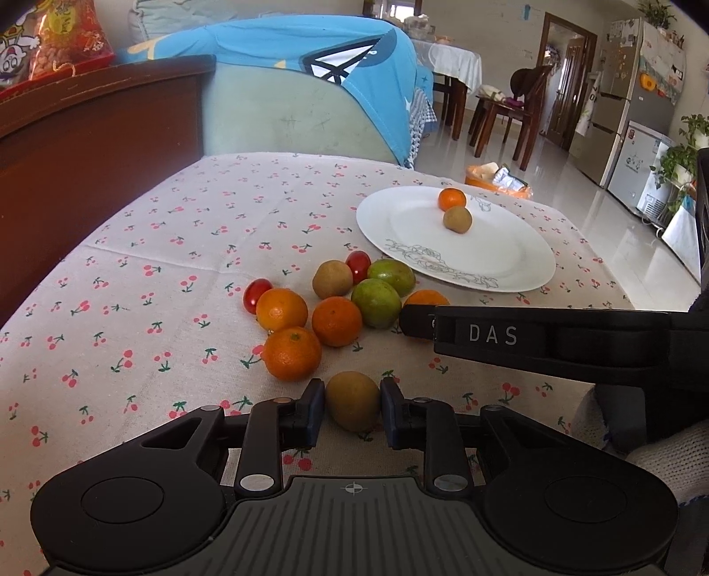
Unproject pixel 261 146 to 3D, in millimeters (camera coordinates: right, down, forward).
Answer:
(-143, -245, 450)

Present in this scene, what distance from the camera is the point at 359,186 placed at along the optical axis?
396 millimetres

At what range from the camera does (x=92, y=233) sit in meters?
0.254

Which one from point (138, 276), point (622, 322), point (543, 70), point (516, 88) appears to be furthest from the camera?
point (516, 88)

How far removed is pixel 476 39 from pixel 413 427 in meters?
4.894

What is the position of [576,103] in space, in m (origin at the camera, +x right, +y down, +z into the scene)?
(3.000, -2.765, 3.096)

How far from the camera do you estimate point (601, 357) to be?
6.8 cm

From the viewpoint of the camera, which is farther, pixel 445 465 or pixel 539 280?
pixel 539 280

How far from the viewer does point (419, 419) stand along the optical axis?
0.336ft

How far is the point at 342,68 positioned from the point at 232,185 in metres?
0.217

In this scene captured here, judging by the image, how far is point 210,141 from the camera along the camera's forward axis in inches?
17.67

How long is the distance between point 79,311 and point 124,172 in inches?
8.18

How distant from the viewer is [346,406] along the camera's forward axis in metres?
0.138

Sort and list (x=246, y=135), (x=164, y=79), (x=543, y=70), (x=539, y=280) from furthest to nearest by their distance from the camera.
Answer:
(x=543, y=70)
(x=246, y=135)
(x=164, y=79)
(x=539, y=280)

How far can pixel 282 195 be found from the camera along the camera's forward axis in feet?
1.154

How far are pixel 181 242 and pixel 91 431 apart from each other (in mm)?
182

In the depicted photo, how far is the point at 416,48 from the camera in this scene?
180.1cm

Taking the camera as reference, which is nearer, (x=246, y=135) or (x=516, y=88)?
(x=246, y=135)

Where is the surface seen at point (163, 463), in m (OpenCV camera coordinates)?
(-0.044, 0.036, 0.060)

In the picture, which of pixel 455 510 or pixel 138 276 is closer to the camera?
pixel 455 510

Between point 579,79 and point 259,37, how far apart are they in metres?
4.970

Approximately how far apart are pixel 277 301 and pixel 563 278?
27.8 centimetres

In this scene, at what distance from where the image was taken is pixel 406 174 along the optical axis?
436mm
